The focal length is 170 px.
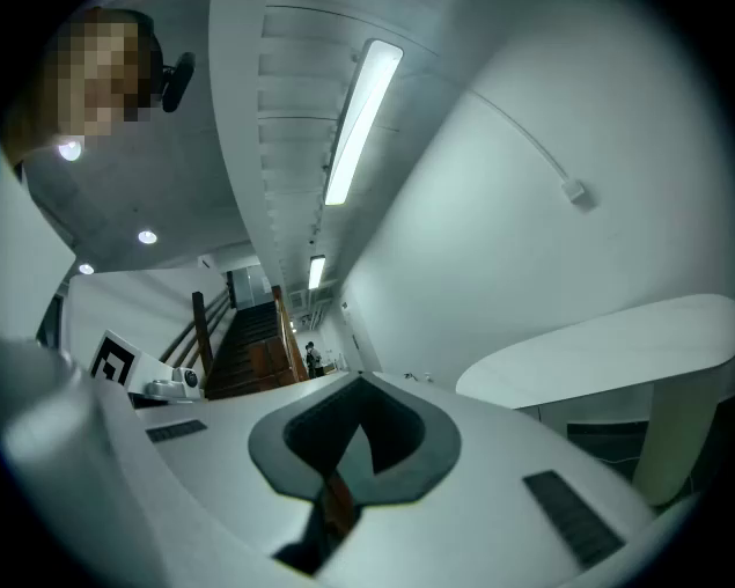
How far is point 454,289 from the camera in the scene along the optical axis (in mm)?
1196

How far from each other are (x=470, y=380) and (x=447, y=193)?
1.11m

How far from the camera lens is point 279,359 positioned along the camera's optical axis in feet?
2.40

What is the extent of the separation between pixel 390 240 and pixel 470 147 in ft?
3.38

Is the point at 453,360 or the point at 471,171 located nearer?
the point at 471,171

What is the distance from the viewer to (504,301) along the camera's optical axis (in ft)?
2.92

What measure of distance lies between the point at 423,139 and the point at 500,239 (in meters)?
0.87

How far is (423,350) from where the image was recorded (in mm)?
1692

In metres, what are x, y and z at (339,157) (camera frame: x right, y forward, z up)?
(-0.174, 0.930, 0.856)

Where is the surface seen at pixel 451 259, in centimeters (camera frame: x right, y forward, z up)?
(59.0, 114.1, 23.8)

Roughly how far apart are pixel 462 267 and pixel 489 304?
0.30m

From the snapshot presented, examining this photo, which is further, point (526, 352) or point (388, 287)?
point (388, 287)

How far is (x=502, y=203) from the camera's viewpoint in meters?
0.72

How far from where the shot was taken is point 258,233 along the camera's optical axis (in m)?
1.49

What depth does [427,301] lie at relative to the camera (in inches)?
57.70

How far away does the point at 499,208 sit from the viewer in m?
0.75

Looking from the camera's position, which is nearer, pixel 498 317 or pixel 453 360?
pixel 498 317

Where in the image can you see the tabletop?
(609, 345)
